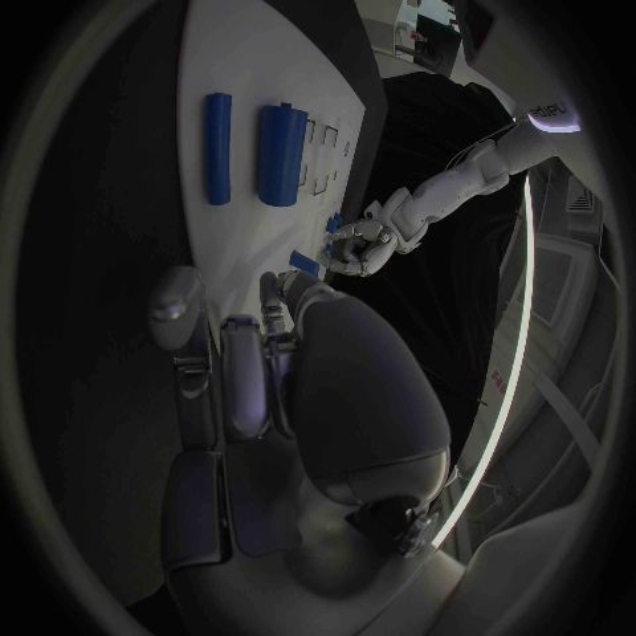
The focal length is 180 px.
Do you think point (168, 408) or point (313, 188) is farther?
point (313, 188)

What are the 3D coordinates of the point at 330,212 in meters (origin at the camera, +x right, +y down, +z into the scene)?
(0.034, -0.164, 0.324)

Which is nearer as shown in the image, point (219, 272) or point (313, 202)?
point (219, 272)

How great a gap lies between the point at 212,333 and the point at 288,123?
14.1cm

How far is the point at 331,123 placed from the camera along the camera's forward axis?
0.177 meters

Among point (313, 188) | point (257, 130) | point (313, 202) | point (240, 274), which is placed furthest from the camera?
point (313, 202)

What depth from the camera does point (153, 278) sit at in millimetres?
76

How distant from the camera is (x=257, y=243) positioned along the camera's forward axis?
15.6 centimetres

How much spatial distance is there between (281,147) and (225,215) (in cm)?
5.3

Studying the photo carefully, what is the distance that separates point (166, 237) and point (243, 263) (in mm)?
75

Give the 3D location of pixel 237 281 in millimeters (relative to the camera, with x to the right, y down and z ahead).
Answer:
(-66, -26, 149)

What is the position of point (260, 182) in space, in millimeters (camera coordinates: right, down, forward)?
(-39, -81, 115)

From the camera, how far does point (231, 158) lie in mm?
89

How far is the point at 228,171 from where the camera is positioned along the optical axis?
0.258ft

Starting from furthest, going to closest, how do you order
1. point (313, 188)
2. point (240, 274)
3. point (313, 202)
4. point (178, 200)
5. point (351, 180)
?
point (351, 180) → point (313, 202) → point (313, 188) → point (240, 274) → point (178, 200)

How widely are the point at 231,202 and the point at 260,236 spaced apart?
51 millimetres

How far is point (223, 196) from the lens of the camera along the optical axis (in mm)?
84

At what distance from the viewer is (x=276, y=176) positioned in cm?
11.0

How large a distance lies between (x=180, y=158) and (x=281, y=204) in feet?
0.252

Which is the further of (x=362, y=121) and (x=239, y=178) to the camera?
(x=362, y=121)

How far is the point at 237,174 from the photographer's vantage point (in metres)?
0.101

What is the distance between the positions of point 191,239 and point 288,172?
75 millimetres

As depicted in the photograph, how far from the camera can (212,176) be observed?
0.074 m
